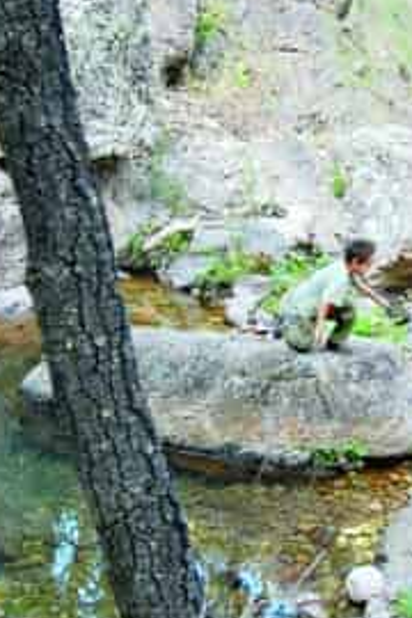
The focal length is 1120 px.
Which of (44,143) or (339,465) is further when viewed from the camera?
(339,465)

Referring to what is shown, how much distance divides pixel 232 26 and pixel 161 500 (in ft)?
50.5

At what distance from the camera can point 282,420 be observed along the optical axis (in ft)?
26.7

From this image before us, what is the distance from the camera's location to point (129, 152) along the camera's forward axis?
13.8 meters

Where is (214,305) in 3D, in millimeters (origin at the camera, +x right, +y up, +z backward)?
(89, 35, -11772)

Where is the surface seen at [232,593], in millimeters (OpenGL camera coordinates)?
(152, -1629, -6395)

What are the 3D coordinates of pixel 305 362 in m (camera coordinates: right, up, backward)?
(0.75, -0.41, -8.41)

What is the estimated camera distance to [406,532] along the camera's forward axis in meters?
7.05

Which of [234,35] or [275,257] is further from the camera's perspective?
[234,35]

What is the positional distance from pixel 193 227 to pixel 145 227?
1.86ft

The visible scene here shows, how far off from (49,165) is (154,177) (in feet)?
38.6

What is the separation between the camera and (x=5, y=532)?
7134mm

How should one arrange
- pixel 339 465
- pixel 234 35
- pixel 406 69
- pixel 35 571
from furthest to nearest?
pixel 406 69 > pixel 234 35 > pixel 339 465 > pixel 35 571

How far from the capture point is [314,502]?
7551 mm

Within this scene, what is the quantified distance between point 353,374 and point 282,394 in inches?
22.4

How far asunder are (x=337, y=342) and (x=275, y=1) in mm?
10611

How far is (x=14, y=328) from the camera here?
10900 millimetres

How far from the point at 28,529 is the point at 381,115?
1225cm

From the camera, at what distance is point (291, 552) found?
22.7ft

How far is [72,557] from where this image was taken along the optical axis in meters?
6.80

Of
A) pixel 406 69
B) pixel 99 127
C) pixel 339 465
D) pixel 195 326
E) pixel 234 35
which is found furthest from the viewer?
pixel 406 69

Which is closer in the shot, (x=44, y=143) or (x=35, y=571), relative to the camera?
(x=44, y=143)

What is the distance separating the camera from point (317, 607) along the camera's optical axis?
624 cm
